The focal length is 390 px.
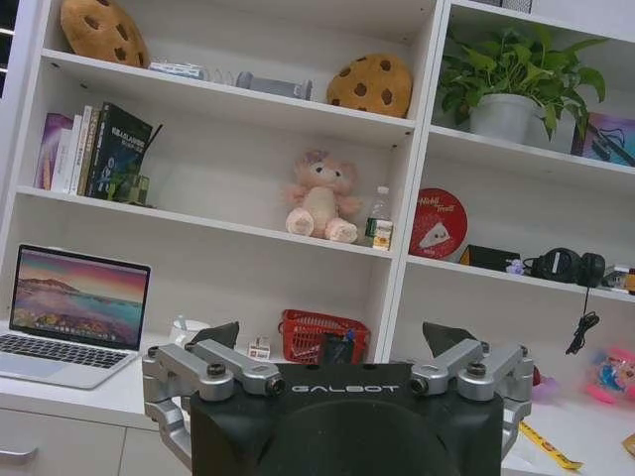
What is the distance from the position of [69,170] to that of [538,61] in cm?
127.6

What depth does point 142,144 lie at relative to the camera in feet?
3.848

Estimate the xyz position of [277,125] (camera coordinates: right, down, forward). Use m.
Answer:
(-0.110, -0.355, 1.190)

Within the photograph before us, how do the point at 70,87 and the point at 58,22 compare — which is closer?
the point at 58,22

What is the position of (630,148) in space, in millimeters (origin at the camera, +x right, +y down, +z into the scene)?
(977, -286, 1183)

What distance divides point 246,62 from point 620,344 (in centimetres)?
154.5

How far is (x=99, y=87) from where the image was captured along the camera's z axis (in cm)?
112.8

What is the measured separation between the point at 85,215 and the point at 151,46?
0.563 meters

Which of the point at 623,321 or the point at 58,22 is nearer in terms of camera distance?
the point at 58,22

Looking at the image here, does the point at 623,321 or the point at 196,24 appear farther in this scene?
the point at 623,321

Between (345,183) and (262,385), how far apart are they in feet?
3.476

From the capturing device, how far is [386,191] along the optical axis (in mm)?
1109

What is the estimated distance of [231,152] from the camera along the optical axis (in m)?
1.218

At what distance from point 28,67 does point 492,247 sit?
157.7 cm

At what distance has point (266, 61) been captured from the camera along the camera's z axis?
47.60 inches

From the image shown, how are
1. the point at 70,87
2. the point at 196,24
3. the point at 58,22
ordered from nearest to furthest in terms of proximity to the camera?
1. the point at 58,22
2. the point at 70,87
3. the point at 196,24

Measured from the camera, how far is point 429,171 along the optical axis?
1262 millimetres

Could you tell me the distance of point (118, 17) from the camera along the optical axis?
1.043m

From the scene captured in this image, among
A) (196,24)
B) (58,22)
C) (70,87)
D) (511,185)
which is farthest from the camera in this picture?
(511,185)

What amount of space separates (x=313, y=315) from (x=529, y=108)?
2.813 ft

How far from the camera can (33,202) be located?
1.021 meters

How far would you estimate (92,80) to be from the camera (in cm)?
107.8

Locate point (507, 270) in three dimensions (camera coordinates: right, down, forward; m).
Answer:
(0.552, 0.083, 1.095)
